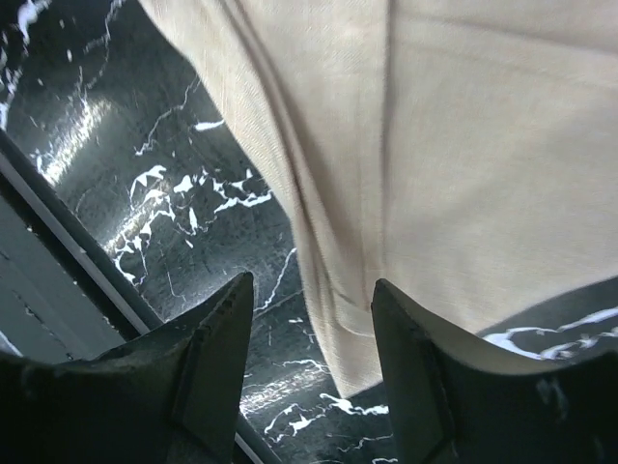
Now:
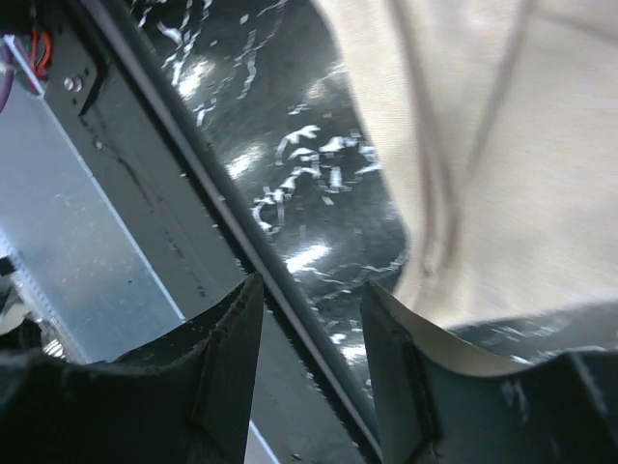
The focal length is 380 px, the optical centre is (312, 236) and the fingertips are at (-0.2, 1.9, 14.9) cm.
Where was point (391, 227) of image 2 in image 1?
[258, 266]
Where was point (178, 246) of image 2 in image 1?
[35, 310]
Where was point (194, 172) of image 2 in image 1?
[45, 224]
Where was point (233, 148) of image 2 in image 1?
[80, 195]
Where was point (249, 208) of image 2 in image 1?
[111, 259]
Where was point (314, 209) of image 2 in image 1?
[176, 254]
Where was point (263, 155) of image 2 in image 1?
[113, 200]
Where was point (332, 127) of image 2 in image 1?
[180, 165]
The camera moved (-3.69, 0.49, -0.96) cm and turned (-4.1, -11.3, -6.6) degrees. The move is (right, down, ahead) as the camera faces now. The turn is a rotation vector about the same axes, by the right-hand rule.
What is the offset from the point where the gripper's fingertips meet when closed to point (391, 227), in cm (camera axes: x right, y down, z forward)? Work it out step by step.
In image 1: (258, 266)
Lens distortion: small
Corrected for the turn = (258, 266) rotated by (4.1, 11.3, 6.6) degrees = (332, 237)
Disparity in x = 332 - 391 = -59 px
Pixels from centre = 332 - 312 = 20 px
Depth = (focal length · move right - pixels from centre · move ahead) / disparity = (380 · (-3.69) - 20 · (-0.96)) / (-59) = (-1402.2 - (-19.2)) / (-59) = -1383 / (-59) = 23.4 cm
Right of the camera = (x - centre x) · depth / focal length = (391 - 312) · 23.4 / 380 = 4.9 cm
Down from the camera = (y - centre y) · depth / focal length = (227 - 236) · 23.4 / 380 = -0.6 cm
From the fingertips = (right, down, depth) - fingertips = (4.9, -0.6, 23.4) - (-0.2, 1.9, 14.9) = (5.1, -2.5, 8.5) cm
Between the fingers? no
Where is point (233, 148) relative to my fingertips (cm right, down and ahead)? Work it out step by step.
In image 1: (80, 195)
Lens distortion: small
Corrected for the turn = (80, 195) rotated by (4.1, 11.3, 6.6) degrees = (178, 152)
Disparity in x = 178 - 233 = -55 px
Pixels from centre = 178 - 312 = -134 px
Depth = (focal length · move right - pixels from centre · move ahead) / disparity = (380 · (-3.69) - (-134) · (-0.96)) / (-55) = (-1402.2 - 128.64) / (-55) = -1530.84 / (-55) = 27.8 cm
Right of the camera = (x - centre x) · depth / focal length = (233 - 312) · 27.8 / 380 = -5.8 cm
Down from the camera = (y - centre y) · depth / focal length = (148 - 236) · 27.8 / 380 = -6.4 cm
From the fingertips = (right, down, depth) - fingertips = (-5.8, -6.4, 27.8) - (-0.2, 1.9, 14.9) = (-5.6, -8.3, 12.9) cm
Between the fingers? no
